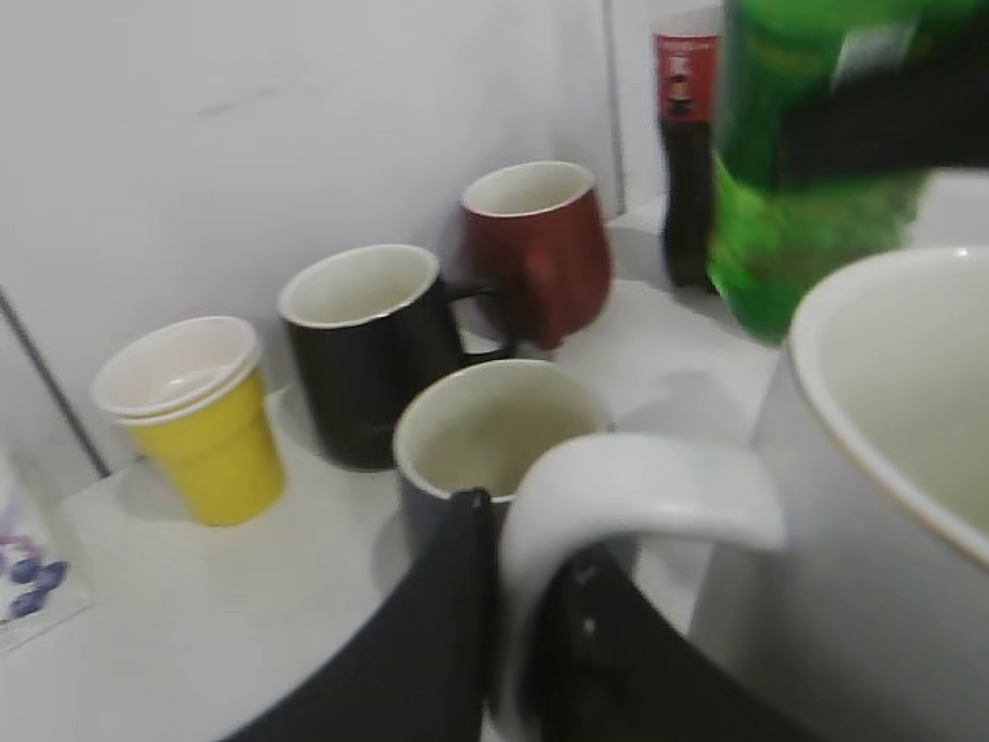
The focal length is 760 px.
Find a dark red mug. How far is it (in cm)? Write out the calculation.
Pixel: (536, 240)
Endpoints: (475, 268), (607, 243)
Apparent size = √((607 − 475)² + (268 − 243)²) = 134 px
Real size ≈ 8.1 cm
Distance = focal length × real size / apparent size = 760 × 8.1 / 134 = 45.9 cm
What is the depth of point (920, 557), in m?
0.079
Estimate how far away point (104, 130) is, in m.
0.368
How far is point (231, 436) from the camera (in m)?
0.351
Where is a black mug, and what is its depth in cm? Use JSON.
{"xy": [399, 323], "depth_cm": 36.0}
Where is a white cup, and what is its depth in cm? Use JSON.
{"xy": [842, 603], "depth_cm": 9.0}
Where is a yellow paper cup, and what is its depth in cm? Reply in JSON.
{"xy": [214, 447], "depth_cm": 34.8}
